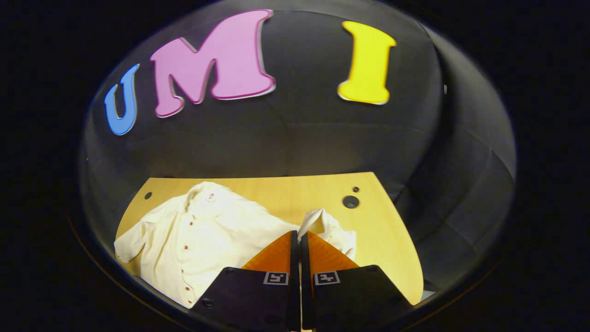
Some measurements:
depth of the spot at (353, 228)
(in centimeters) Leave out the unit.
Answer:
34.8
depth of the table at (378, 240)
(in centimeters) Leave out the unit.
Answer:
30.4
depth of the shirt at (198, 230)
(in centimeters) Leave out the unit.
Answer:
30.4
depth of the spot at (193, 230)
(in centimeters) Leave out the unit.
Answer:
29.7
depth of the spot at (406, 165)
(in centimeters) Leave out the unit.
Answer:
53.8
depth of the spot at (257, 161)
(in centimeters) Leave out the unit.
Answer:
47.7
